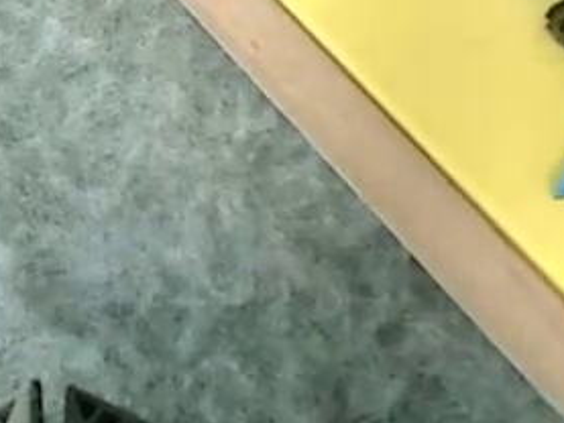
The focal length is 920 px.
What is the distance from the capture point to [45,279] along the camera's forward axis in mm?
165

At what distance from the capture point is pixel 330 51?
0.545 ft

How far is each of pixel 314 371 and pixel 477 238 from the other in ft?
0.11

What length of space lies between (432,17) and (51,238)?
0.253 ft

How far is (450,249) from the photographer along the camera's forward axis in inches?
6.20

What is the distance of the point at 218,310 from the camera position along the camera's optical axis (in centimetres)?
16.3

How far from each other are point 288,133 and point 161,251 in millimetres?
31

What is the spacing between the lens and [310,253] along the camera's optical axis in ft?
0.54

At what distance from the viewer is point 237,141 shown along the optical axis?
0.17 metres

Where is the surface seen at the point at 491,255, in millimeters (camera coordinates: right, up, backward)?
(33, -7, -157)

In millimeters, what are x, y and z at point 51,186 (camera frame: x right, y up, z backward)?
(-43, 5, -169)

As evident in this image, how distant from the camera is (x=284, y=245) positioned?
16.4cm

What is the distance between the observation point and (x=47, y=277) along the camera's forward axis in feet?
0.54

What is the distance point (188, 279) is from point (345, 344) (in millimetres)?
29

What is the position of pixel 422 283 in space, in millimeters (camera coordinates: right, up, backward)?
(23, -12, -162)

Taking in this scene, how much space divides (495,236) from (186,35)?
6.6 cm

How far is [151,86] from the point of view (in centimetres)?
17.2
